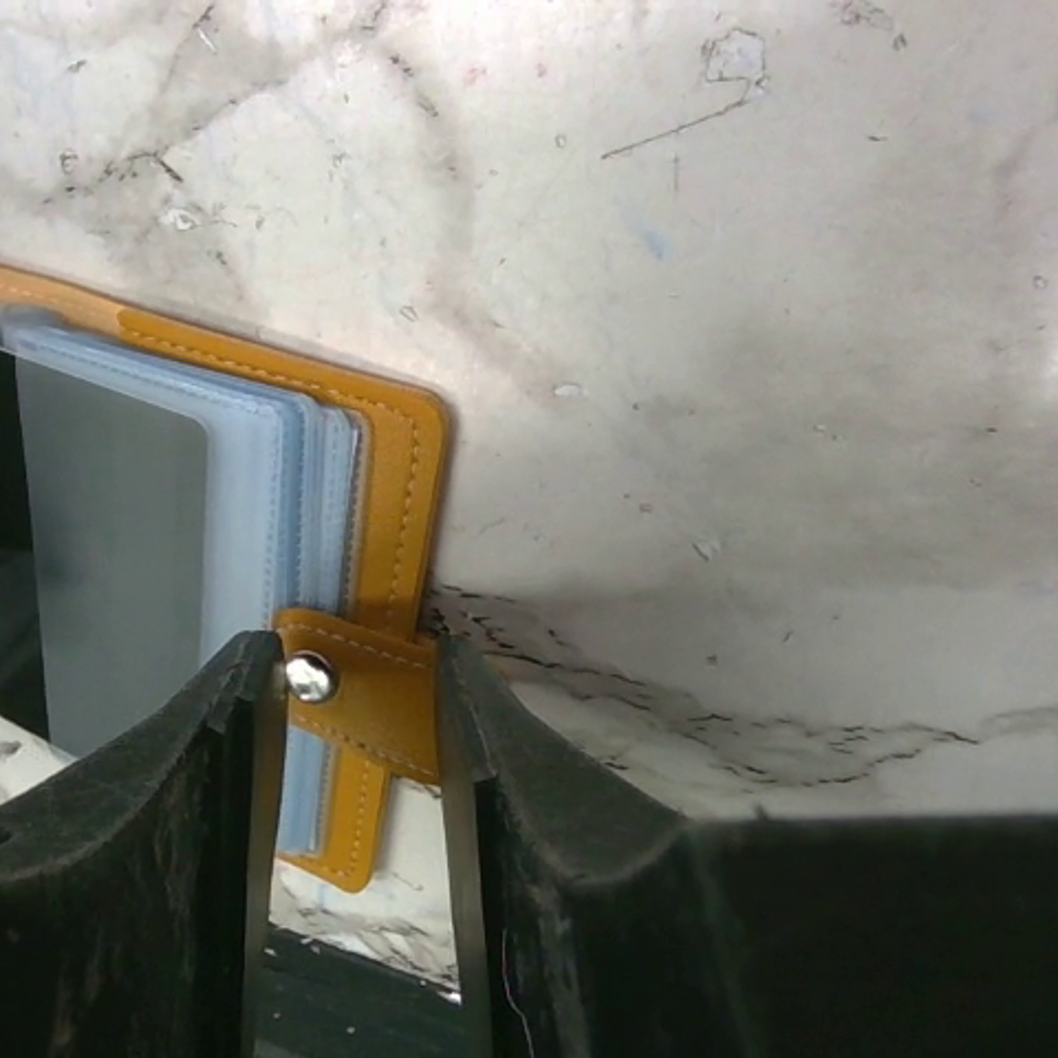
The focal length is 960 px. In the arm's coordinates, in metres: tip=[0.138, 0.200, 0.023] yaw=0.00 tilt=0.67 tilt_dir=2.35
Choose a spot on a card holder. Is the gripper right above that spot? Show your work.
Card holder: pixel (369, 721)
Going straight down, the gripper lands at: (382, 635)
Gap right in the image ≈ -0.003 m
Gap up in the image ≈ -0.017 m
Image right, in the arm's axes = (cos(yaw), sin(yaw)) = (cos(0.00), sin(0.00)) = (1.000, 0.000)
Image up, in the arm's axes = (-sin(yaw), cos(yaw)) = (0.000, 1.000)
Move = gap right · image right + gap up · image up = -0.003 · (1.000, 0.000) + (-0.017) · (0.000, 1.000) = (-0.003, -0.017) m
New position = tip + move = (0.138, 0.200) + (-0.003, -0.017) = (0.135, 0.183) m
Length of the move = √((-0.003)² + (-0.017)²) = 0.017 m
Lined up (within 0.02 m)? 0.017 < 0.02, so yes
